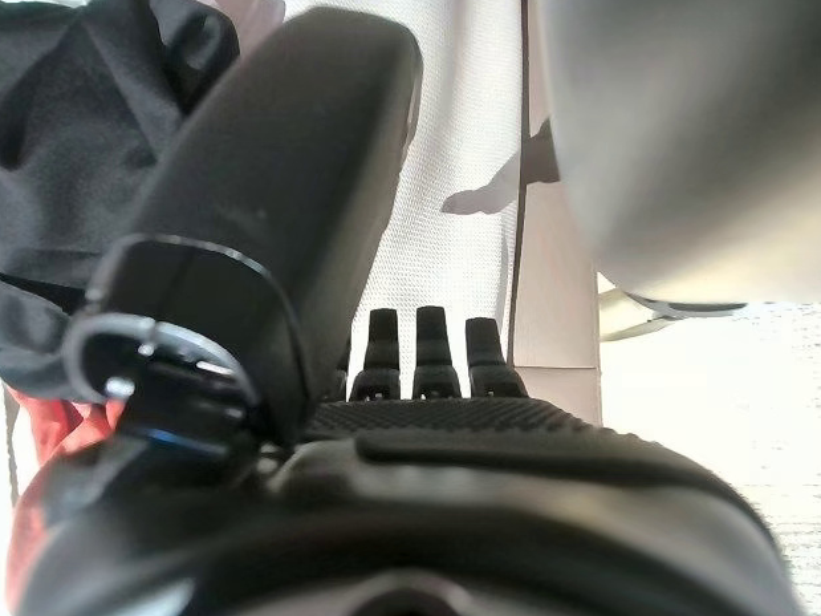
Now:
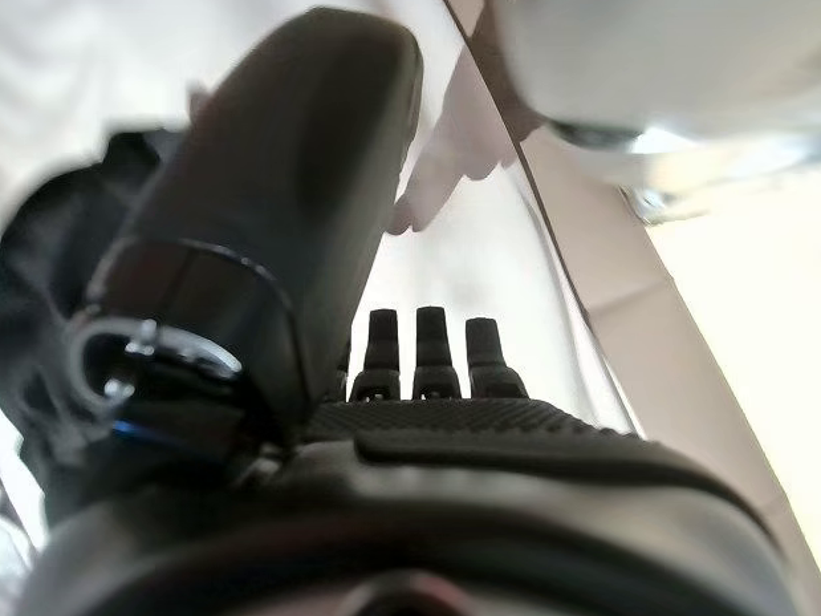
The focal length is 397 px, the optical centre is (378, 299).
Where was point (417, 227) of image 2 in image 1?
hidden
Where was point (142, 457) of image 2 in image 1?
on the gripper
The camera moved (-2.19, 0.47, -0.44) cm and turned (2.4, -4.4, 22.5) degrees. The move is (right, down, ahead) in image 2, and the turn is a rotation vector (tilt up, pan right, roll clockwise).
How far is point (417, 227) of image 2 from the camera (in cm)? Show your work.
In image 1: hidden, so can't triangulate
Depth ≈ 31.5 cm
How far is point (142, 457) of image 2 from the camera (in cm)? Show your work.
In image 1: it moves with the camera, so can't triangulate
Depth ≈ 5.1 cm
